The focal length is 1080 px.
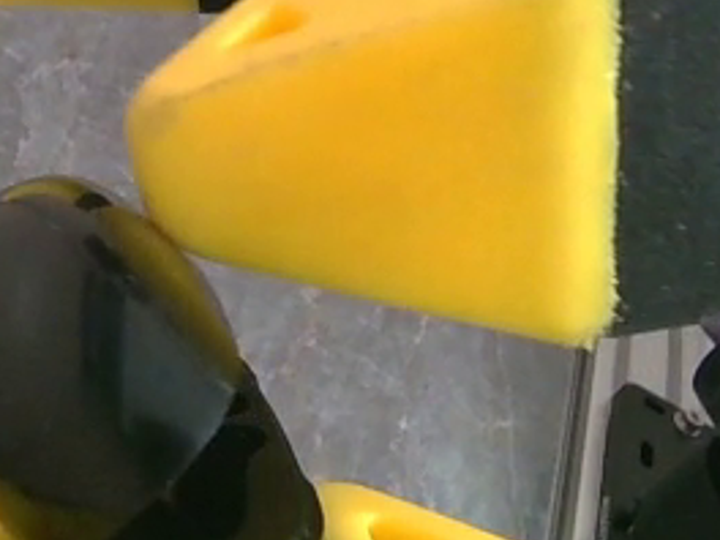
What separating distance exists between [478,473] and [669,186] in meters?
0.413

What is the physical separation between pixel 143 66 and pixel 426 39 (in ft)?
1.728

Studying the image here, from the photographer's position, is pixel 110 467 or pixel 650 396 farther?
pixel 650 396

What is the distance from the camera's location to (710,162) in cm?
9.1

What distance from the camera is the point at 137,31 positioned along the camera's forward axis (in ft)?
1.968

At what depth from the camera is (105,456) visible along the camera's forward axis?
70mm

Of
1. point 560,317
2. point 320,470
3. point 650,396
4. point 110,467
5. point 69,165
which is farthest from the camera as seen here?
point 650,396

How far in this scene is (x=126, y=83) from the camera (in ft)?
1.843

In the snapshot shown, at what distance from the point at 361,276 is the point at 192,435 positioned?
24mm

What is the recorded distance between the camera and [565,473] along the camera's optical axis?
0.519 meters

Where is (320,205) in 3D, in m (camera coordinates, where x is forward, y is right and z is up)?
(0.086, -0.003, 0.005)

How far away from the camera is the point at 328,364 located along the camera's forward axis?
0.493 m

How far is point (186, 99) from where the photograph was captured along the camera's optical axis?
0.082 meters

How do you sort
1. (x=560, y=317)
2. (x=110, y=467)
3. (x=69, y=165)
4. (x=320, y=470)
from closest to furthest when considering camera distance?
(x=110, y=467), (x=560, y=317), (x=320, y=470), (x=69, y=165)

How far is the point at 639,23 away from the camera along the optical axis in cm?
7.8

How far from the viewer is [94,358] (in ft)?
0.236

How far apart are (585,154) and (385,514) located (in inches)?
1.24

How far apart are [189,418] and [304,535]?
0.011 meters

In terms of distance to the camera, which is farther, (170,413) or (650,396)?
(650,396)

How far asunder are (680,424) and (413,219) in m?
0.512

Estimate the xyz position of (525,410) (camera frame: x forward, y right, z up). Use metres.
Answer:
(0.534, 0.075, -0.064)

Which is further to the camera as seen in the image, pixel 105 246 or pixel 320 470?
pixel 320 470

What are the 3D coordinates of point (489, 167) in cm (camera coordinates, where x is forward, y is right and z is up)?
(8.2, 0.9, 0.8)
